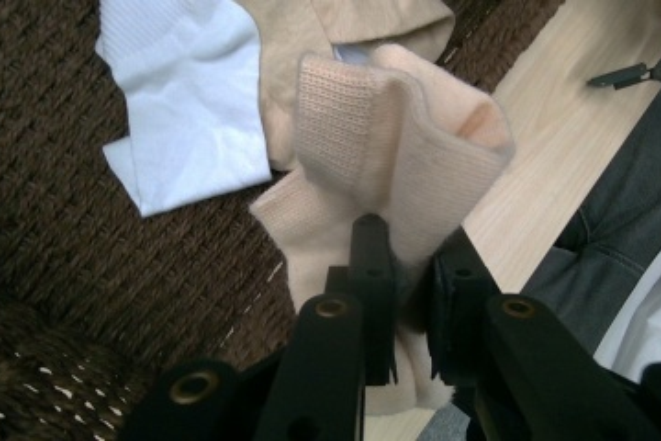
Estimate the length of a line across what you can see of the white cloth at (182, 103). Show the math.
True span ~ 7.8 cm
Endpoints: (128, 108), (258, 98)
Span in the image = sqrt((258 - 128)**2 + (108 - 98)**2) = 130 px
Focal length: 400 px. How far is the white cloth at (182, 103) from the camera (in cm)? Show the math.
Distance from the camera = focal length * true span / span in the image = 400 * 7.8 / 130 = 24.0 cm
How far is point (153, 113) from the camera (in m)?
0.24
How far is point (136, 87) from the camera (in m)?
0.24
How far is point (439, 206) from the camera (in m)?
0.09
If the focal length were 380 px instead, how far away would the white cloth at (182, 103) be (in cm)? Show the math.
Distance from the camera = focal length * true span / span in the image = 380 * 7.8 / 130 = 22.8 cm
